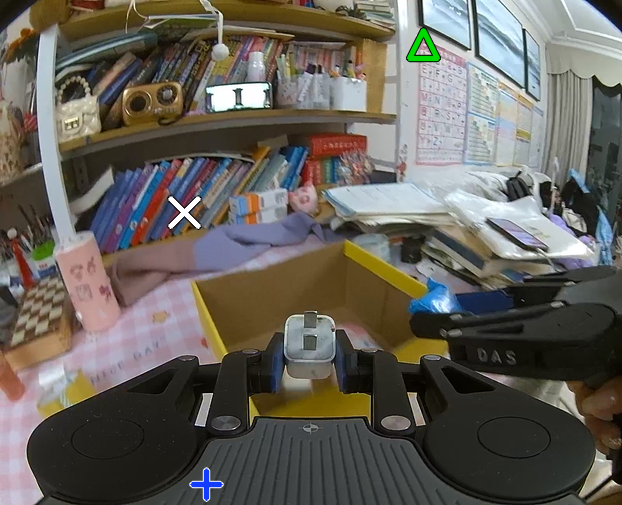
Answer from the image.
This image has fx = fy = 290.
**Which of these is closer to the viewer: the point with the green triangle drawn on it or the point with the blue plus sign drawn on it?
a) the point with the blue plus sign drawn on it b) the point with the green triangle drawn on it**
a

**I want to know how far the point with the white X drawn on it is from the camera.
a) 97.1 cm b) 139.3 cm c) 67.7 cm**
c

